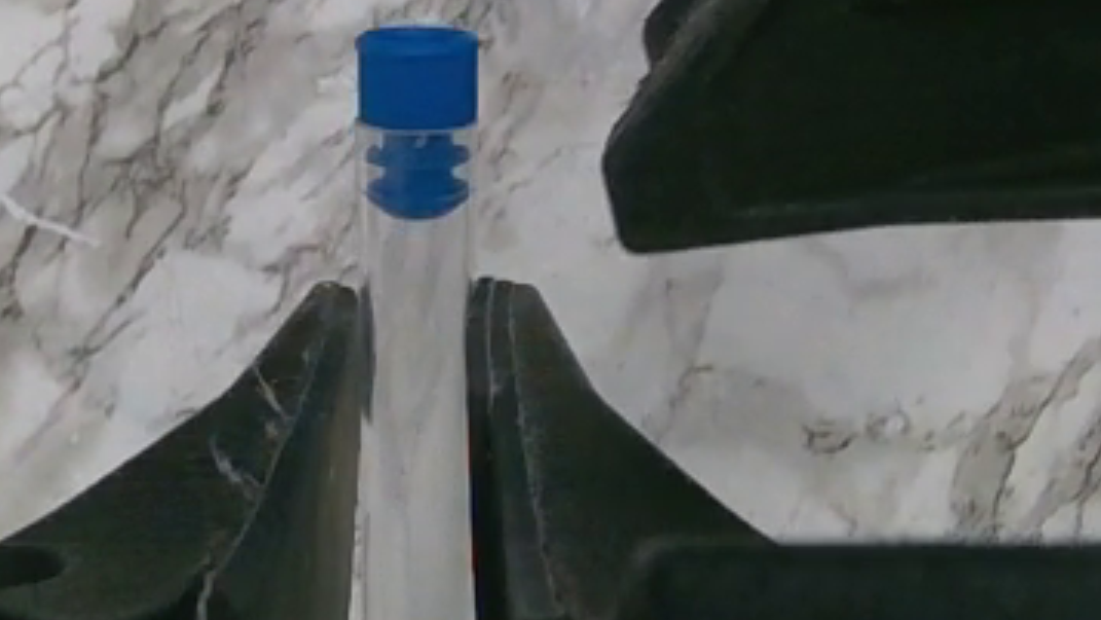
How much is the width of the blue cap seen at (417,60)?
1.2 cm.
Distance of the blue cap seen at (417,60) from the lens?
Options: 13.4 cm | 19.1 cm
13.4 cm
